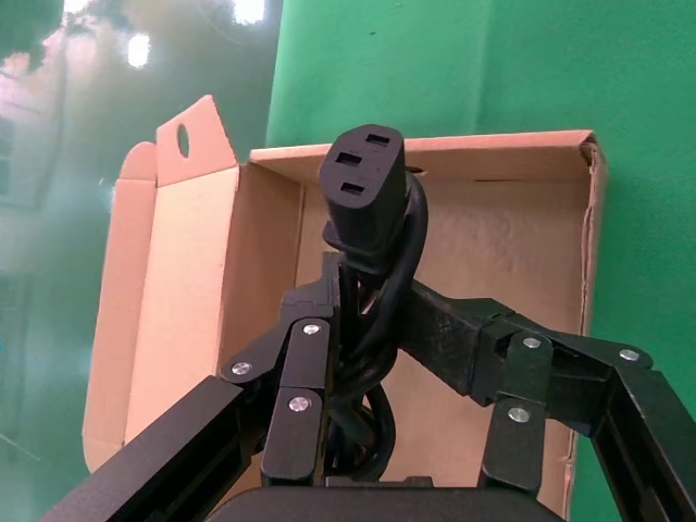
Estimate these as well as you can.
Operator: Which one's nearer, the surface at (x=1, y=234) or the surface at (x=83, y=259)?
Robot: surface at (x=83, y=259)
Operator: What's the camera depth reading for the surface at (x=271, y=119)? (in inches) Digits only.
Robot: 12.7
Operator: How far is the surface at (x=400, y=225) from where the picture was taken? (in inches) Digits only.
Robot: 5.8
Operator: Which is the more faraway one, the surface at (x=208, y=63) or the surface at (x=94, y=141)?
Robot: surface at (x=94, y=141)
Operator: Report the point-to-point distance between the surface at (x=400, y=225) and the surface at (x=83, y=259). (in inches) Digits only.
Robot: 16.6
